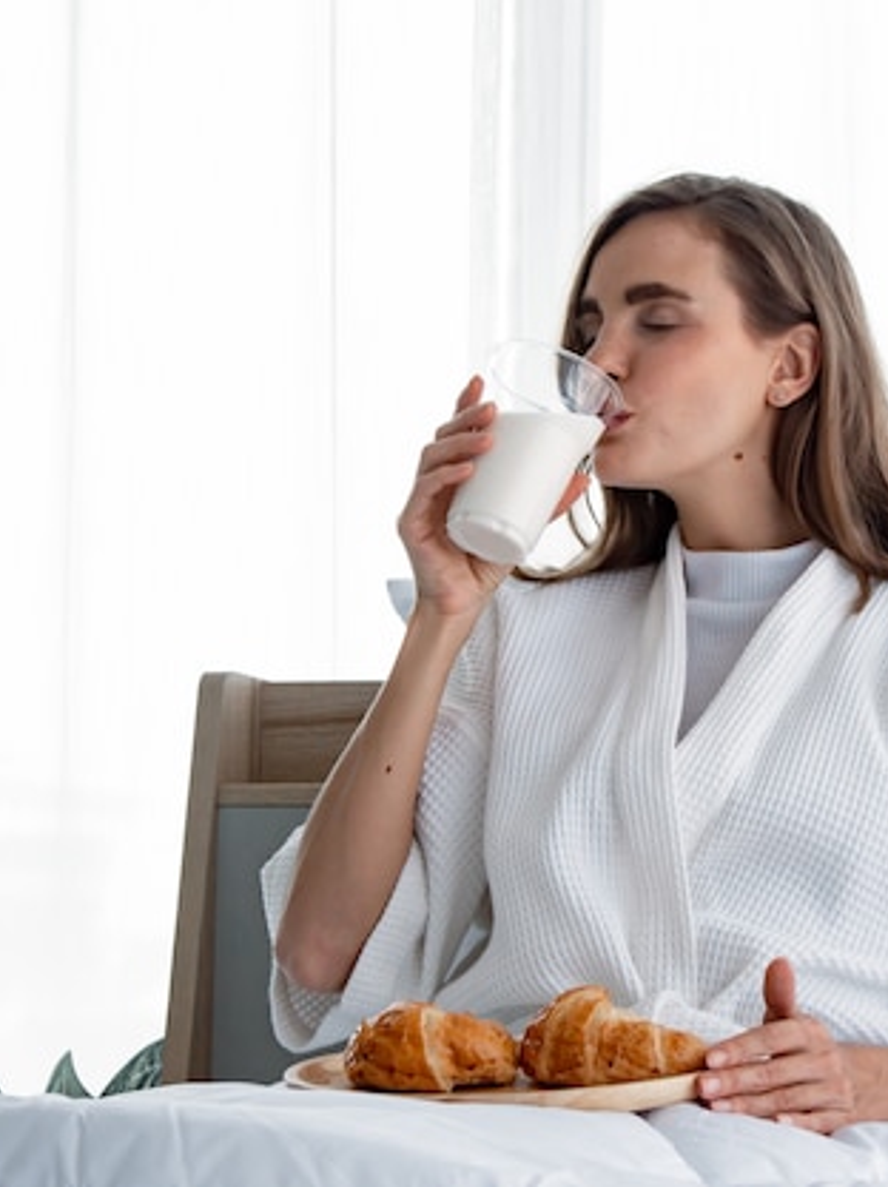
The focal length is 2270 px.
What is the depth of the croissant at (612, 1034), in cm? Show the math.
Edge pixels: (518, 1058), (706, 1044)
Real size ~ 11.5 cm
Apparent size = sqrt((706 - 518)**2 + (1058 - 1044)**2) = 189 px
Depth = focal length * real size / apparent size = 2270 * 11.5 / 189 = 138.1 cm
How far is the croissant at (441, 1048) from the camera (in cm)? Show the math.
Edge pixels: (343, 1052), (518, 1052)
Real size ~ 10.9 cm
Apparent size = 518 - 343 = 175 px
Depth = focal length * real size / apparent size = 2270 * 10.9 / 175 = 141.4 cm
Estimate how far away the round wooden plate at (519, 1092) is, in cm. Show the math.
Edge pixels: (283, 1074), (696, 1095)
Real size ~ 24.8 cm
Apparent size = sqrt((696 - 283)**2 + (1095 - 1074)**2) = 414 px
Depth = focal length * real size / apparent size = 2270 * 24.8 / 414 = 136.0 cm
